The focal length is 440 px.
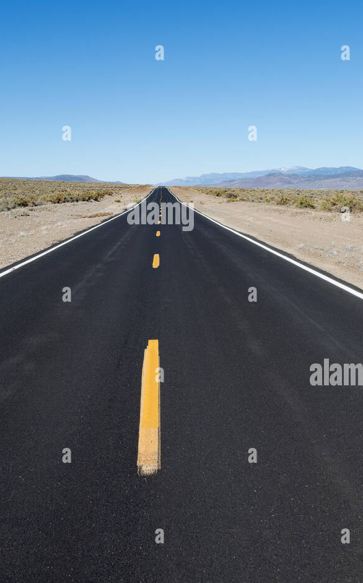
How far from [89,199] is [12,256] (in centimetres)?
4079

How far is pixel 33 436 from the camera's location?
3.70m

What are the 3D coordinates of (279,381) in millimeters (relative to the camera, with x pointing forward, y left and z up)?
(4758, -1002, -917)

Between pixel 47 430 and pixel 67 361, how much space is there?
1.49m

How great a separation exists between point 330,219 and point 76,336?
20900 mm

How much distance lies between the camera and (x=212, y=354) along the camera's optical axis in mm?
5487

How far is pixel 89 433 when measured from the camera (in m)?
3.73

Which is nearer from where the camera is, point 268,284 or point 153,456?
point 153,456

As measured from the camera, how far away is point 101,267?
36.7 ft

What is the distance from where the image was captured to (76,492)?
3.04 m

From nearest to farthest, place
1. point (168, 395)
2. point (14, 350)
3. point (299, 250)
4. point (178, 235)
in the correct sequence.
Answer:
point (168, 395), point (14, 350), point (299, 250), point (178, 235)

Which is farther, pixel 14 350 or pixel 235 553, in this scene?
pixel 14 350

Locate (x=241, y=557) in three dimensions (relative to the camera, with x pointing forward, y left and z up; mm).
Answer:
(2581, -317, -1423)

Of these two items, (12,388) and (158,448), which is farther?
(12,388)

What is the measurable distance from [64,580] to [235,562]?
899mm

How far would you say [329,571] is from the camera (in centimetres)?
254

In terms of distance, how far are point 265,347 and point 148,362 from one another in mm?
1535

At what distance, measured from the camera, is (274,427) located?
390 cm

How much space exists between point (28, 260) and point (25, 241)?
14.8 feet

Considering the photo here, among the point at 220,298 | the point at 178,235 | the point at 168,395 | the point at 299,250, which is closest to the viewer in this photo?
the point at 168,395

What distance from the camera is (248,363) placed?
521cm

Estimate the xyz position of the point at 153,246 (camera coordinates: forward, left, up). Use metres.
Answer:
(14.87, 0.94, 1.53)

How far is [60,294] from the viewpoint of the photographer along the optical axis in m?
8.36
